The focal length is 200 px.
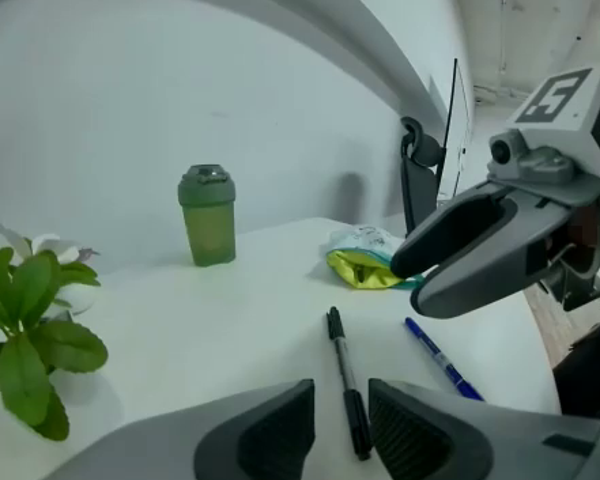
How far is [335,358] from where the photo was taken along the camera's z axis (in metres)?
0.16

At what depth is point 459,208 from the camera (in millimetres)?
124

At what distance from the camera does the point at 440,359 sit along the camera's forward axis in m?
0.14

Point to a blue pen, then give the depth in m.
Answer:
(442, 359), 0.133 m

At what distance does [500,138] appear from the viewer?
9.6 cm

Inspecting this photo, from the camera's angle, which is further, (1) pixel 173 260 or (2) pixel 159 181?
(2) pixel 159 181

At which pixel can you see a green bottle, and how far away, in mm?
(207, 216), 304 mm

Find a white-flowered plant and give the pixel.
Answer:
[10,329]

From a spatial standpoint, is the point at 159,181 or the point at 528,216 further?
the point at 159,181

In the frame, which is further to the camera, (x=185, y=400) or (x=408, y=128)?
(x=408, y=128)

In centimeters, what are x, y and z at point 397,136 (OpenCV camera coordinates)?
(56.4, -65.6, 113.3)

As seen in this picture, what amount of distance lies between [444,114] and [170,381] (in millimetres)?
1946

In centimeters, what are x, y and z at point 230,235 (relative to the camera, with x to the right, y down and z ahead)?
(-11.5, -0.8, 34.6)

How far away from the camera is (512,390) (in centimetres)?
9.0

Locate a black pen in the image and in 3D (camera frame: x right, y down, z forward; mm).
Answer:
(346, 377), at (32, 104, 130)

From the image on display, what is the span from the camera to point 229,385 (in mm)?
133

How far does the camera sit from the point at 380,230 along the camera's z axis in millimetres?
336

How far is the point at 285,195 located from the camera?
682 millimetres

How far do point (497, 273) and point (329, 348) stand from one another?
0.487 ft

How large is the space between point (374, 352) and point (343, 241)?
0.19m

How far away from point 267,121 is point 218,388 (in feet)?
2.03
